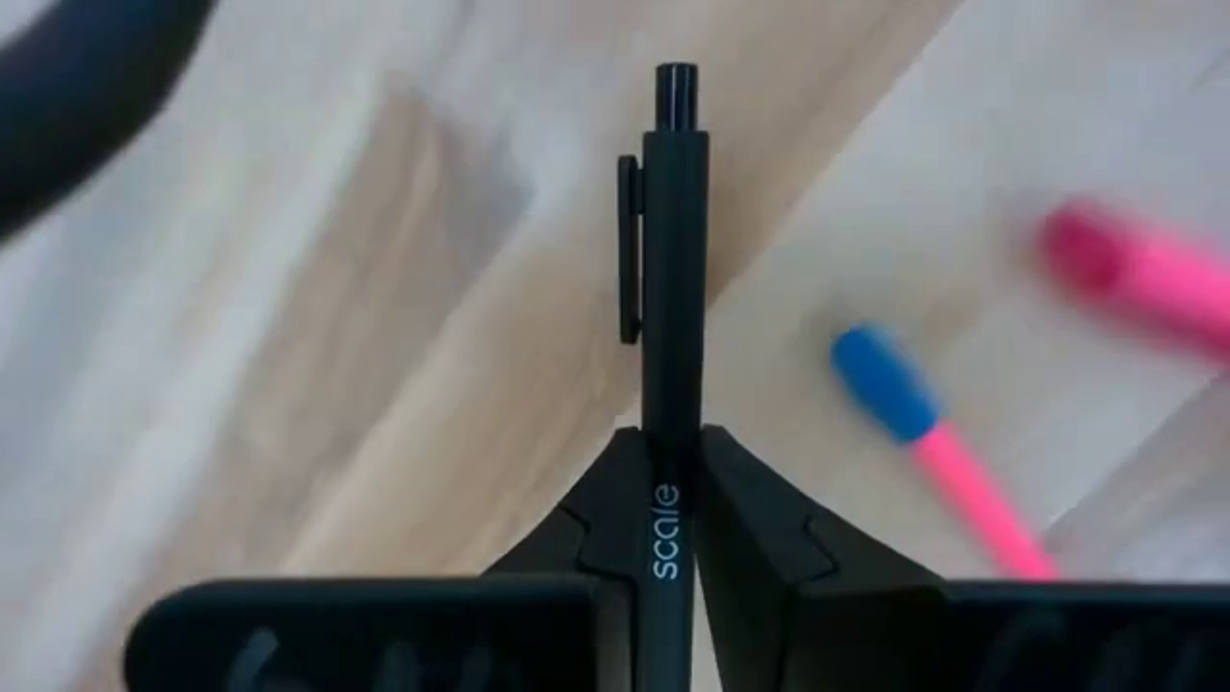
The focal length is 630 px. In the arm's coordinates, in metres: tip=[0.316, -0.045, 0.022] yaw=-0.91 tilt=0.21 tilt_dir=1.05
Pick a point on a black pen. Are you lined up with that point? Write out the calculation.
Black pen: at (669, 270)
Where the gripper would land: (676, 415)
Offset right in the picture ≈ -0.002 m
Offset up in the picture ≈ 0.033 m
Picture right, in the arm's axes = (cos(yaw), sin(yaw)) = (cos(-0.91), sin(-0.91)) = (0.614, -0.790)
Picture up, in the arm's axes = (-sin(yaw), cos(yaw)) = (0.790, 0.614)
Move = offset right × picture right + offset up × picture up = -0.002 × (0.614, -0.790) + 0.033 × (0.790, 0.614) = (0.025, 0.022) m
Target = tip + move = (0.316, -0.045) + (0.025, 0.022) = (0.341, -0.023) m
Length of the move = √(0.025² + 0.022²) = 0.033 m
Lined up (within 0.02 m)? 0.033 ≥ 0.02, so no
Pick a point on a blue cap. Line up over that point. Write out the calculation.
Blue cap: at (886, 385)
Where the gripper would land: (676, 415)
Offset right in the picture ≈ 0.042 m
Offset up in the picture ≈ 0.009 m
Picture right, in the arm's axes = (cos(yaw), sin(yaw)) = (cos(-0.91), sin(-0.91)) = (0.614, -0.790)
Picture up, in the arm's axes = (-sin(yaw), cos(yaw)) = (0.790, 0.614)
Move = offset right × picture right + offset up × picture up = 0.042 × (0.614, -0.790) + 0.009 × (0.790, 0.614) = (0.033, -0.028) m
Target = tip + move = (0.316, -0.045) + (0.033, -0.028) = (0.349, -0.073) m
Length of the move = √(0.033² + (-0.028)²) = 0.043 m
Lined up to begin with (within 0.02 m)? 0.043 ≥ 0.02, so no
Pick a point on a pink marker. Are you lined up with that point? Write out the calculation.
Pink marker: at (1138, 270)
Where the gripper would land: (676, 415)
Offset right in the picture ≈ 0.086 m
Offset up in the picture ≈ 0.033 m
Picture right, in the arm's axes = (cos(yaw), sin(yaw)) = (cos(-0.91), sin(-0.91)) = (0.614, -0.790)
Picture up, in the arm's axes = (-sin(yaw), cos(yaw)) = (0.790, 0.614)
Move = offset right × picture right + offset up × picture up = 0.086 × (0.614, -0.790) + 0.033 × (0.790, 0.614) = (0.079, -0.048) m
Target = tip + move = (0.316, -0.045) + (0.079, -0.048) = (0.395, -0.093) m
Length of the move = √(0.079² + (-0.048)²) = 0.092 m
Lined up (within 0.02 m)? 0.092 ≥ 0.02, so no
